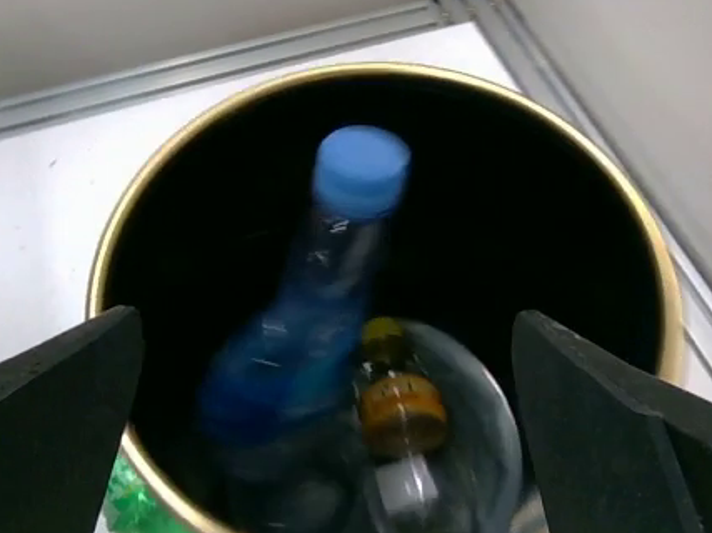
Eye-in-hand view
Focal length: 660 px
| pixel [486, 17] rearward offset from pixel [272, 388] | 16.1 inches |
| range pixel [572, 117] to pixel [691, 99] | 5.6 inches |
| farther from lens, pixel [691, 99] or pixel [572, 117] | Pixel [572, 117] |
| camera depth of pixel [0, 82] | 26.5 inches |
